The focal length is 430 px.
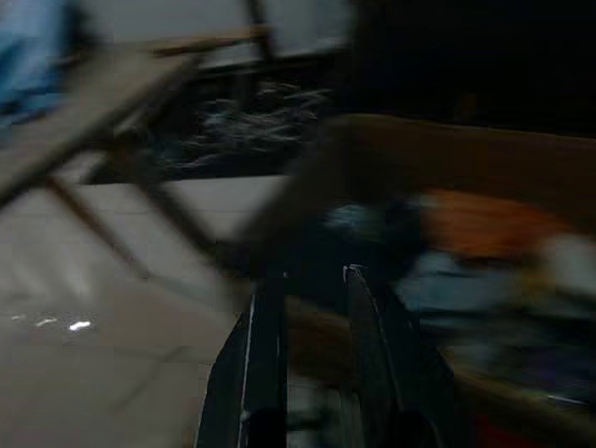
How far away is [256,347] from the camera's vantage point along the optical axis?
0.077 meters

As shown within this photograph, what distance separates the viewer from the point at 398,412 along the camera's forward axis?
0.218 ft

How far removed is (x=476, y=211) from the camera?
0.475 meters

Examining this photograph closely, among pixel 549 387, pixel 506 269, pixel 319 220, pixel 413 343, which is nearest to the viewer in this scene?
pixel 413 343

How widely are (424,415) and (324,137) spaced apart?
531 mm

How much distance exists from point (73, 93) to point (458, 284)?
0.479 metres

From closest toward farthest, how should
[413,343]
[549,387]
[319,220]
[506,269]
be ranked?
[413,343] → [549,387] → [506,269] → [319,220]

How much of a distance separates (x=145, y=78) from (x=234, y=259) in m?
0.222

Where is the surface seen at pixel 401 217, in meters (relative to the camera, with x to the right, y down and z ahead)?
(0.118, -0.007, 0.498)

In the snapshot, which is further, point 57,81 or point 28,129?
point 57,81

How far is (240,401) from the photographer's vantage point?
0.067 meters

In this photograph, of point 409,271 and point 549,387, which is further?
point 409,271

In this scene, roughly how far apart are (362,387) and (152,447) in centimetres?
94.2

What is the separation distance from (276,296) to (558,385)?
355 mm

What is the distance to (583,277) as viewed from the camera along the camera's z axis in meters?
0.376

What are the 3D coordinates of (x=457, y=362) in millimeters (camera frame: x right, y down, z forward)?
(147, 128, 402)

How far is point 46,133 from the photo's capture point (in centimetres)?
42.1

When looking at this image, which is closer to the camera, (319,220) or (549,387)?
(549,387)

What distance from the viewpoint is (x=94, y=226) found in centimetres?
105.3

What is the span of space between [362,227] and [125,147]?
0.325 m

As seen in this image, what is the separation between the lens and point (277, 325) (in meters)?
0.084

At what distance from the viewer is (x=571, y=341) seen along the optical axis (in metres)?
0.374

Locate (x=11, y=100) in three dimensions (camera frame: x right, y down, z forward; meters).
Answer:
(-0.336, -0.144, 0.490)
